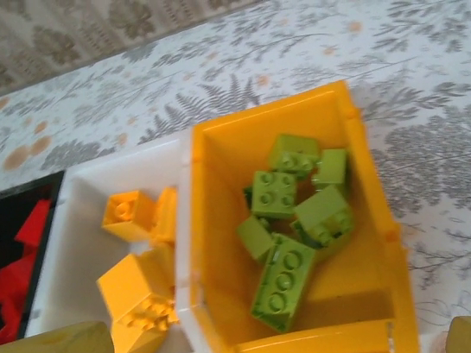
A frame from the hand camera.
How far apart sideways are the gripper tips and the orange bin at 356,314, and in what direction? No need to be exact. Reply in plain English. The TCP must translate sideways to align with the orange bin, by 0.06m to the right.
distance from fingertips to the light green lego at 295,154? No need to be exact. Reply in plain English. The gap from the gripper tips to the light green lego at 295,154 is around 0.18m.
